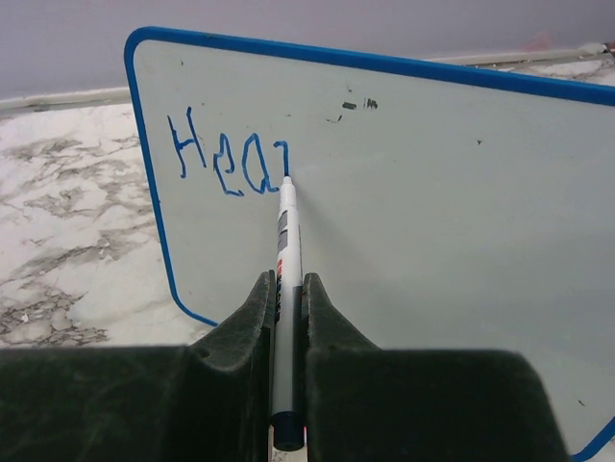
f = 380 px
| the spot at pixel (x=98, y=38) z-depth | 48.2 cm |
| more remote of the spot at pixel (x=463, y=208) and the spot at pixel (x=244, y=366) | The spot at pixel (x=463, y=208) |
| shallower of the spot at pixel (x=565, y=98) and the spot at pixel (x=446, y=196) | The spot at pixel (x=565, y=98) |
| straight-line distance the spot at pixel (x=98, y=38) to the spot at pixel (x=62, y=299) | 34.4 cm |
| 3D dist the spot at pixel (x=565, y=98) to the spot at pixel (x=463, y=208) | 5.7 cm |
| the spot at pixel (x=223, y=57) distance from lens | 18.0 cm |
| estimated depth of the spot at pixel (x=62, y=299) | 35.0 cm |
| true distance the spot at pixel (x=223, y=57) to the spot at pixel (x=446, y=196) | 12.5 cm |
